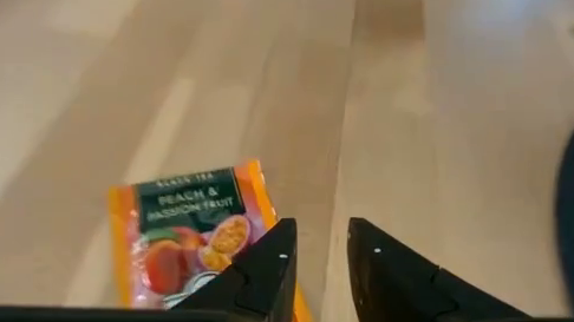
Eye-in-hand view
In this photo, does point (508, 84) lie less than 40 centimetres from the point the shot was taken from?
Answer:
Yep.
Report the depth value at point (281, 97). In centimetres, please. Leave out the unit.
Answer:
21.0
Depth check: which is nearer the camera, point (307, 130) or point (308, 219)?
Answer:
point (308, 219)
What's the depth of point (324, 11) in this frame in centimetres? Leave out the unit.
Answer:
26.3
